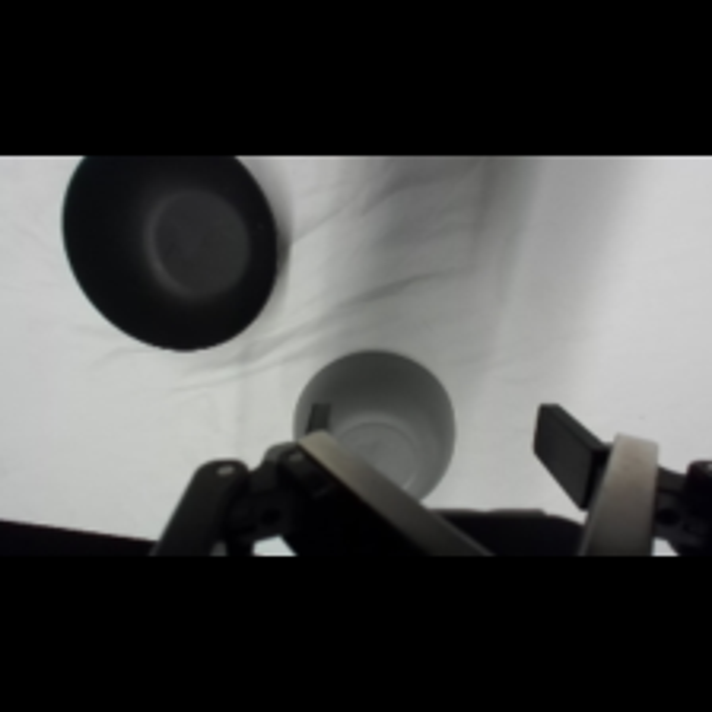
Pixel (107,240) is 2cm above the table.
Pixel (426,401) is 2cm above the table.
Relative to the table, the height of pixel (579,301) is 0cm.
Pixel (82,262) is 5cm above the table.
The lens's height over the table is 38cm.
